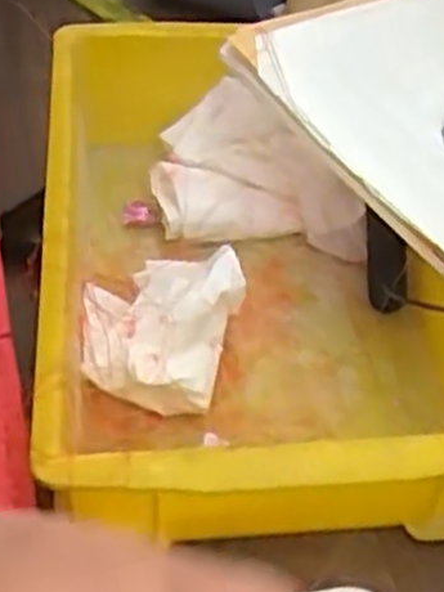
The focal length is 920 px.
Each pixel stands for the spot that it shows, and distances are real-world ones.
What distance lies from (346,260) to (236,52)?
0.381 ft

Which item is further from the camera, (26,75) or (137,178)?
(26,75)

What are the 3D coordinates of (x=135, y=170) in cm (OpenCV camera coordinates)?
(-4.5, -6.5, 47.7)

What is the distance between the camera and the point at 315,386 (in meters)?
0.40

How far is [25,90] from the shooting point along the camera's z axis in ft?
1.75

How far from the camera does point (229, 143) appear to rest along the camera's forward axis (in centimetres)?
45.2

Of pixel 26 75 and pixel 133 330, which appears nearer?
pixel 133 330

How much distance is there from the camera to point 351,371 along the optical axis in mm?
410

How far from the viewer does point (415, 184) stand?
1.232 feet

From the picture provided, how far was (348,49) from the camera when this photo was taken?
40.2cm

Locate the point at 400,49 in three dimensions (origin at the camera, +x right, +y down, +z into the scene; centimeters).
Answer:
(8.3, -11.4, 41.4)

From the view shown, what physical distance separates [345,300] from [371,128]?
0.284ft

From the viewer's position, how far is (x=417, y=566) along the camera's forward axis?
0.35 m

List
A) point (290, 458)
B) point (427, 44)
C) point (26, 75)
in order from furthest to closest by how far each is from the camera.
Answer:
point (26, 75) → point (427, 44) → point (290, 458)

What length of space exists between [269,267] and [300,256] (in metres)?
0.02

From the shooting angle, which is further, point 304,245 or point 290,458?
point 304,245

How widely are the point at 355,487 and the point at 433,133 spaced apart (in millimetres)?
164

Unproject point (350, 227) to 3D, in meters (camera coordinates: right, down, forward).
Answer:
(0.061, -0.033, 0.434)

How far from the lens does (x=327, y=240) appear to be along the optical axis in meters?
0.44

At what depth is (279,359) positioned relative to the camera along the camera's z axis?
0.41m

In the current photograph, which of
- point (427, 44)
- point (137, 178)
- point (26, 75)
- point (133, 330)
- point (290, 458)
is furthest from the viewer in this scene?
point (26, 75)

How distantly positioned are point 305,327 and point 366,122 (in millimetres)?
98

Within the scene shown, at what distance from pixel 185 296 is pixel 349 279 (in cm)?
9.4
